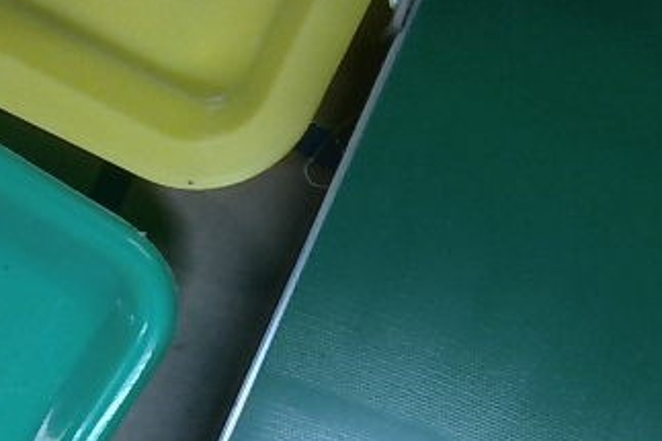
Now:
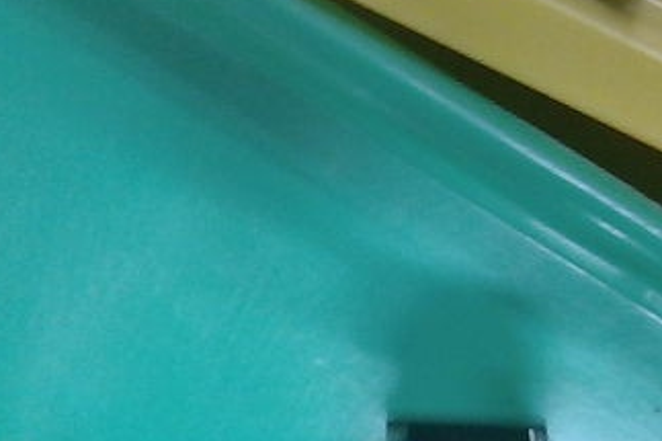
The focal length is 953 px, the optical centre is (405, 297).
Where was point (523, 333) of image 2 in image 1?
out of view
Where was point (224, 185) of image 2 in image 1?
out of view
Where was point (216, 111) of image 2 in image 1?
out of view
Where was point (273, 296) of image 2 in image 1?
out of view
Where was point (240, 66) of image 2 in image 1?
out of view
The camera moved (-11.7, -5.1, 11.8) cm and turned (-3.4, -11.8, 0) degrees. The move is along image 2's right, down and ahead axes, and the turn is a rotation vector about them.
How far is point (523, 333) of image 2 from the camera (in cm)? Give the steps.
Same point in image 1: out of view, so can't triangulate
Depth by eye ≈ 20.3 cm
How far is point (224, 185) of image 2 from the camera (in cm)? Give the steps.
Same point in image 1: out of view, so can't triangulate
Depth by eye ≈ 20.1 cm
